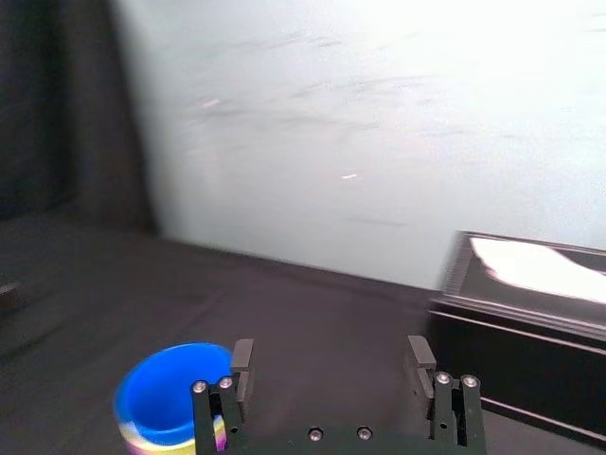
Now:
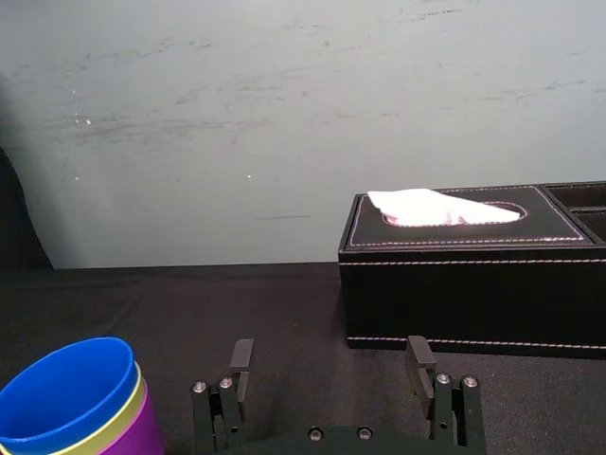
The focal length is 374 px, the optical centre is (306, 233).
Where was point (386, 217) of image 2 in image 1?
[488, 269]
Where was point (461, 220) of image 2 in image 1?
[578, 293]
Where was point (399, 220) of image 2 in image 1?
[503, 276]
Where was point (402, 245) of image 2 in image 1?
[503, 310]
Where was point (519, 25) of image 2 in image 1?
out of view
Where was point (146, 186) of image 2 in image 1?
[251, 169]
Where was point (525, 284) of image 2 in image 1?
out of view
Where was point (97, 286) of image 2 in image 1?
[197, 263]
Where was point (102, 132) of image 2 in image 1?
[222, 114]
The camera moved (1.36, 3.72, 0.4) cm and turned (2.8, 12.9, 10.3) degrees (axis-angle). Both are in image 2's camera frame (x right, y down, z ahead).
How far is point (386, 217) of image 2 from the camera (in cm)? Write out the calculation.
Match in image 1: (488, 269)
Lens distortion: small
With the camera's turn undone = (488, 269) rotated by (-2.8, -12.9, -10.3) degrees = (398, 260)
Parallax in y = 260 - 217 = 43 px
Pixels from centre = 260 - 233 = 27 px
Depth = (focal length * move down - pixels from centre * move ahead) / parallax = (374 * 3.72 - 27 * 0.4) / 43 = (1391.28 - 10.8) / 43 = 1380.48 / 43 = 32.1 cm
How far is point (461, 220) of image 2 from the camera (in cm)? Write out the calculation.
Match in image 1: (578, 293)
Lens distortion: small
With the camera's turn undone = (578, 293) rotated by (-2.8, -12.9, -10.3) degrees = (474, 266)
Parallax in y = 266 - 220 = 46 px
Pixels from centre = 266 - 233 = 33 px
Depth = (focal length * move down - pixels from centre * move ahead) / parallax = (374 * 3.72 - 33 * 0.4) / 46 = (1391.28 - 13.2) / 46 = 1378.08 / 46 = 30.0 cm
